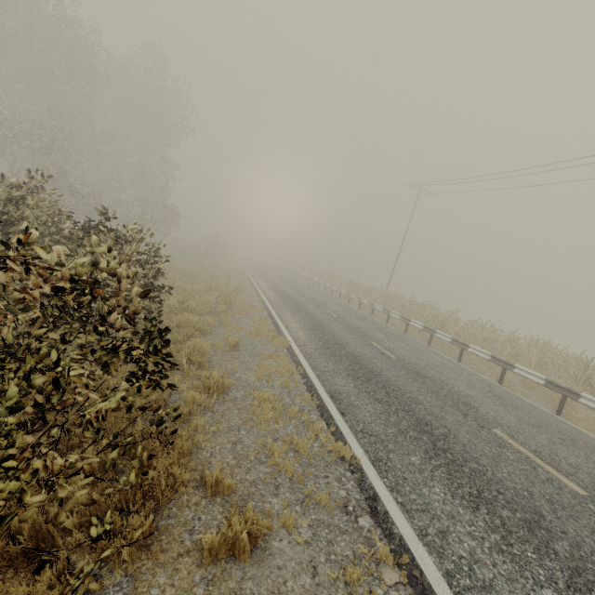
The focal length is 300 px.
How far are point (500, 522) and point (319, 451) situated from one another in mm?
2575

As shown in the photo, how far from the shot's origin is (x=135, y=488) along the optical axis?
3.30 meters

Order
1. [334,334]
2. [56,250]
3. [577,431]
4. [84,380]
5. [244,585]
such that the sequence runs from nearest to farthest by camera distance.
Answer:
[56,250] → [244,585] → [84,380] → [577,431] → [334,334]

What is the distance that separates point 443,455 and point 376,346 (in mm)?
6459

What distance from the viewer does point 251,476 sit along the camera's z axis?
13.5 feet

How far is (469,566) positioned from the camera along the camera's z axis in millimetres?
3264

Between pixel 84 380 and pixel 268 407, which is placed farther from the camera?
pixel 268 407

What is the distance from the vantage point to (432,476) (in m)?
4.61

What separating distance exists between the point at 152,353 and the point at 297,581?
265 centimetres

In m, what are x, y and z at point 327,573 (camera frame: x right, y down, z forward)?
(0.31, 2.79, 3.01)

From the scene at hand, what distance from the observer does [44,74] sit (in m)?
19.9

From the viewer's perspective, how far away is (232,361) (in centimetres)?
791

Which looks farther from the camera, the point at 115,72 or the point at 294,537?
the point at 115,72

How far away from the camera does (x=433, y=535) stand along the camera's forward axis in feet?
11.7

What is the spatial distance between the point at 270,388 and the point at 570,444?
22.6 ft

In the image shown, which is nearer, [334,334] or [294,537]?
[294,537]

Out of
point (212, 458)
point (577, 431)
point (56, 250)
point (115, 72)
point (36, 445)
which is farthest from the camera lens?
point (115, 72)

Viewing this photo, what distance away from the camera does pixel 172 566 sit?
2.82m

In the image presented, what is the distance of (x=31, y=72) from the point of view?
19016mm

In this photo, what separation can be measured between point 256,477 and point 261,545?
0.95 meters

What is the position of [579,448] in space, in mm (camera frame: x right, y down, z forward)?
(6280, 3362, 6621)

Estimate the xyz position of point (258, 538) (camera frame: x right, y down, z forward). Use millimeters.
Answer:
(-403, 2518, 3105)

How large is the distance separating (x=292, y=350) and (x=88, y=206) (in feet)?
79.3
